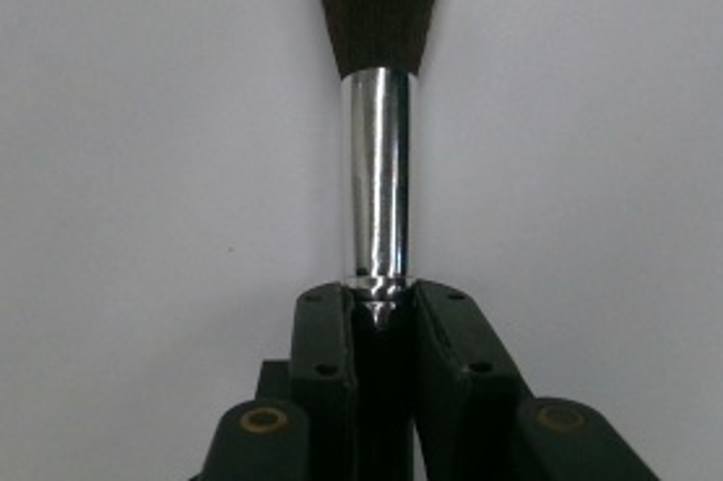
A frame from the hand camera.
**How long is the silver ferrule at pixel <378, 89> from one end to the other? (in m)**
0.03 m

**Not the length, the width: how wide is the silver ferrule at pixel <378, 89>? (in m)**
0.01 m

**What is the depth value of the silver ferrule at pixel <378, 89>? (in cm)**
9 cm

